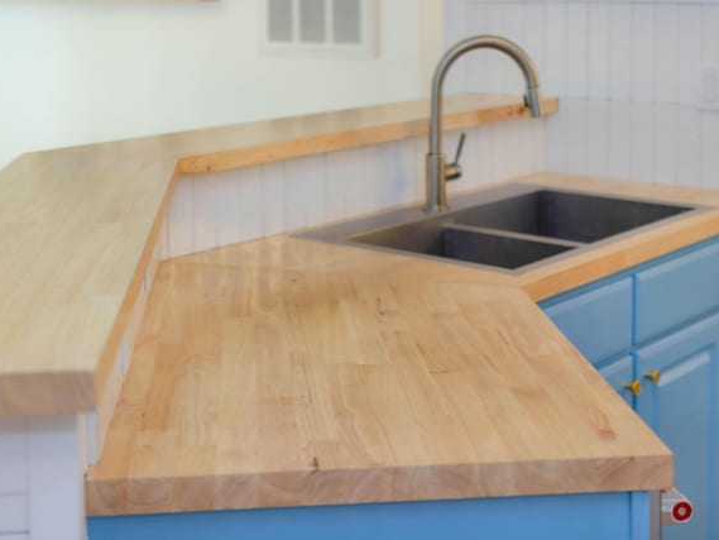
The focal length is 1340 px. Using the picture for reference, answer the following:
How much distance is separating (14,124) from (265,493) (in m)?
5.68

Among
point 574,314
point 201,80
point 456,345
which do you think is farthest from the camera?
point 201,80

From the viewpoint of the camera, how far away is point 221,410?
177 cm

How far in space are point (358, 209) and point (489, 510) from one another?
58.7 inches

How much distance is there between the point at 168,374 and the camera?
194 cm

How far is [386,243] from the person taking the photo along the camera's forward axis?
299cm

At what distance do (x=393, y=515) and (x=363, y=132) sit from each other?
1.47m

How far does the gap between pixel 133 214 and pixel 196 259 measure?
1.95 ft

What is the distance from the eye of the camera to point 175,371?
77.0 inches

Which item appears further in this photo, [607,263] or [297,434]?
[607,263]

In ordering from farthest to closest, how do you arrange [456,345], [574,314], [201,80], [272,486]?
[201,80] → [574,314] → [456,345] → [272,486]

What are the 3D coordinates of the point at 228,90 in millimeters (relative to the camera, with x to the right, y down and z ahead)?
(-637, -869, 6513)

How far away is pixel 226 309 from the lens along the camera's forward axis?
90.5 inches

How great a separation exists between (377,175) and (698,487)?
3.35 ft

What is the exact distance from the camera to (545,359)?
1988 mm

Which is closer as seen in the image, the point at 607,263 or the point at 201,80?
the point at 607,263

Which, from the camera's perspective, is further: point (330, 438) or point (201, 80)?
point (201, 80)

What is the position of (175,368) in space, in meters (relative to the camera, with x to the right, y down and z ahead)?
(-0.27, 0.14, 1.97)

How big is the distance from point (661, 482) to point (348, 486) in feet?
1.26

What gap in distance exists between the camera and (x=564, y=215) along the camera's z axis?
3.39m

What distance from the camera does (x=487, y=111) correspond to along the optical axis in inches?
132

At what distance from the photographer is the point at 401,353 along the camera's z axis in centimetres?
203

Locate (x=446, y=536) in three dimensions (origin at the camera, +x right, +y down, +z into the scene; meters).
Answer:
(0.11, 0.33, 1.64)
